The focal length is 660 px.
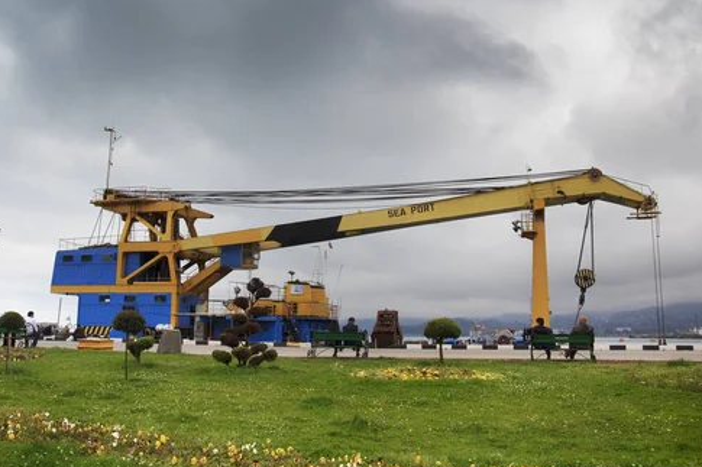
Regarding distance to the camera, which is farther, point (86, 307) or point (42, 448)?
point (86, 307)

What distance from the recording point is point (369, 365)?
21.4 meters

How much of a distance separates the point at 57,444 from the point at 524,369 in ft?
45.1

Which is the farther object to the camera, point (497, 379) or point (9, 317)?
point (9, 317)

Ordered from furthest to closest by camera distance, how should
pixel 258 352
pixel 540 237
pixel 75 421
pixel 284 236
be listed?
pixel 284 236, pixel 540 237, pixel 258 352, pixel 75 421

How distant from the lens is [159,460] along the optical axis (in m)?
8.57

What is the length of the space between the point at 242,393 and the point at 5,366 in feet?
29.4

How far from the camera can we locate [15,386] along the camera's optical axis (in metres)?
15.1

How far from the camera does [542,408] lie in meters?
12.6

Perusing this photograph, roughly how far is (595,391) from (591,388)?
413mm

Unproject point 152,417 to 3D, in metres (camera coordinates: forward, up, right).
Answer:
(11.66, -3.23, -3.48)

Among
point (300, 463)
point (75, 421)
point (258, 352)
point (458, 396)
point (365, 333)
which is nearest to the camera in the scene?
point (300, 463)

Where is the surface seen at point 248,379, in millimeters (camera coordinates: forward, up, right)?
(17065, -3750, -2638)

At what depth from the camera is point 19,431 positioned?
9.94 m

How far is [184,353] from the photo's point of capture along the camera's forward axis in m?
26.3

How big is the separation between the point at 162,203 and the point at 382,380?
3342 centimetres

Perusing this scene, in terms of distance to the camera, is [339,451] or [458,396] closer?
[339,451]

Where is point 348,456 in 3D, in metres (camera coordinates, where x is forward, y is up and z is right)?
(8.84, -2.94, -0.04)

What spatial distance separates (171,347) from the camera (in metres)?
26.5

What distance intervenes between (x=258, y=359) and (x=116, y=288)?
29826 millimetres

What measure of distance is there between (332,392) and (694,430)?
7.17 meters

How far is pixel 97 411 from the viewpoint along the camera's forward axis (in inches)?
478

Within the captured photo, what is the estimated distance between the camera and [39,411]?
11.7 meters
